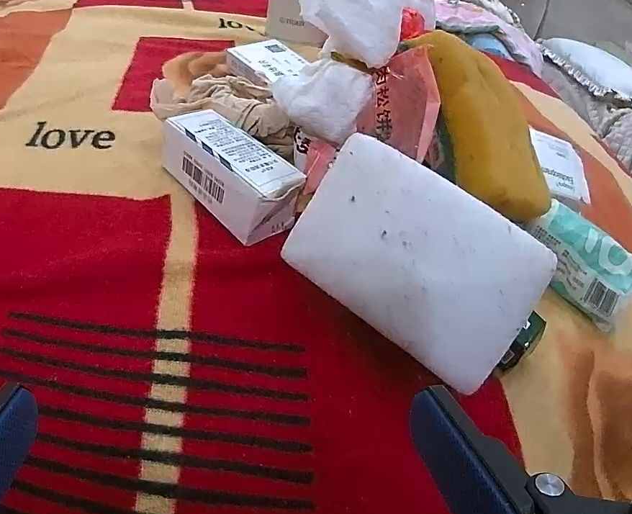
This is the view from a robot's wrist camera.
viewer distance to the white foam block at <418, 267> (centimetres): 14.6
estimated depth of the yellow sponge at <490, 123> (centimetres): 19.3
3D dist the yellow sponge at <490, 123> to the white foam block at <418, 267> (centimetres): 9.5
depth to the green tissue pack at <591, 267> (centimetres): 20.6
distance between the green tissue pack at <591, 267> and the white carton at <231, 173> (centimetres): 19.1
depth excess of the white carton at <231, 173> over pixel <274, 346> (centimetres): 2.6
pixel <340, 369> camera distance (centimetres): 15.3
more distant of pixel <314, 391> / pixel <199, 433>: pixel <314, 391>
